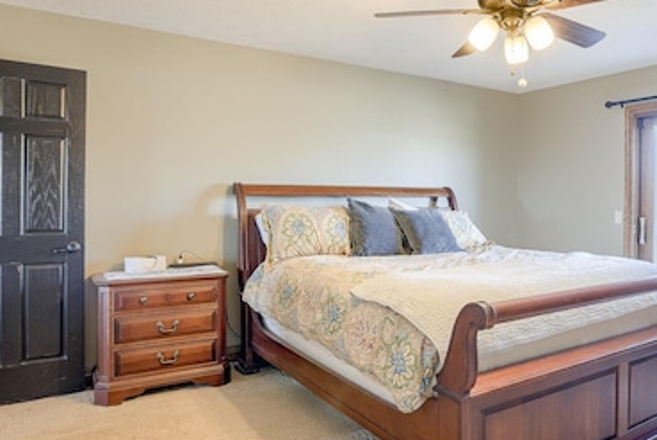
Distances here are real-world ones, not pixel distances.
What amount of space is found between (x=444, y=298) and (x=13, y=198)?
2.89m

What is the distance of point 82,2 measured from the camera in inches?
140

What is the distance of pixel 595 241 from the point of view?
483 centimetres

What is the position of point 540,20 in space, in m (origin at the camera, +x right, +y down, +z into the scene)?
(1.03, -0.97, 2.36)

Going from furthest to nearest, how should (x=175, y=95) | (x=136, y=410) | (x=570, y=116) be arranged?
(x=570, y=116) → (x=175, y=95) → (x=136, y=410)

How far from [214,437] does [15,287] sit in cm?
167

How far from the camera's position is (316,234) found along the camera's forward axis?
380 cm

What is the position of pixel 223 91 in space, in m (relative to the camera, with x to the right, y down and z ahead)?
(-0.80, -1.02, 4.23)

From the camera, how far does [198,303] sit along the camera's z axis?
12.3ft

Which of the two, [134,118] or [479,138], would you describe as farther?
[479,138]

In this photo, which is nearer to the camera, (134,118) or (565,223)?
(134,118)

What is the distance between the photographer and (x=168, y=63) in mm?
4059

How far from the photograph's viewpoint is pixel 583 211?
16.2ft

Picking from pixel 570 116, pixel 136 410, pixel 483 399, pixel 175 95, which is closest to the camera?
pixel 483 399

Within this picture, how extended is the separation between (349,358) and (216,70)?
2.72 meters

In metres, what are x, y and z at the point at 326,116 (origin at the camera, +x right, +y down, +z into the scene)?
(0.01, -0.92, 4.60)

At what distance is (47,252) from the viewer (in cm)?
367

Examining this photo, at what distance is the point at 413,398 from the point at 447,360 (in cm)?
21

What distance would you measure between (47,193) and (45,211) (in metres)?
0.12

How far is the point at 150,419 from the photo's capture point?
10.7 feet

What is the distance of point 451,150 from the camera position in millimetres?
5249

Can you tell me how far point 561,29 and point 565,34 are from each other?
0.05 m

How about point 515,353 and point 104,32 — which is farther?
point 104,32
